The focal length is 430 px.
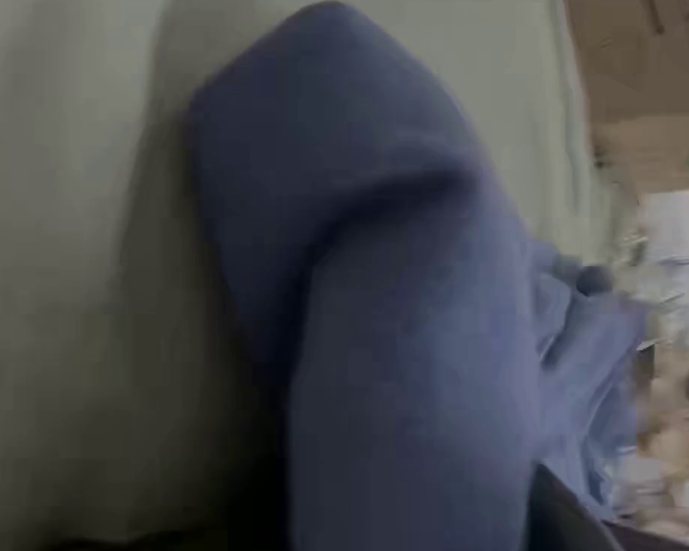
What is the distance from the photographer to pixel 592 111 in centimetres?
71.8

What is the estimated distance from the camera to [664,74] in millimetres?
627

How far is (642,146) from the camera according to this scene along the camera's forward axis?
73.9 centimetres

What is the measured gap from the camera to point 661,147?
0.725m
